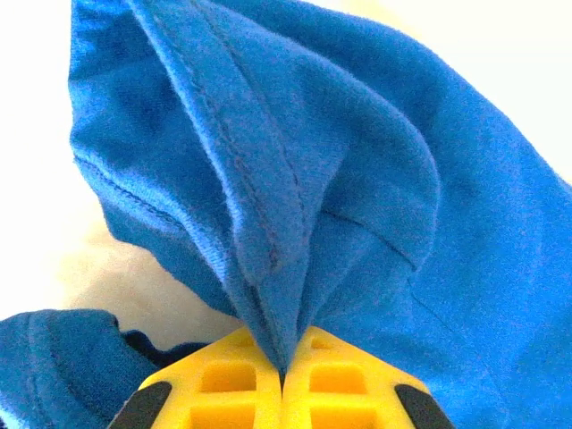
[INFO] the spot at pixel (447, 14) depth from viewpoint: 161 mm.
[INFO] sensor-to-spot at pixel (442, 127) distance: 124 mm.
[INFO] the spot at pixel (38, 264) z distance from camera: 160 mm.
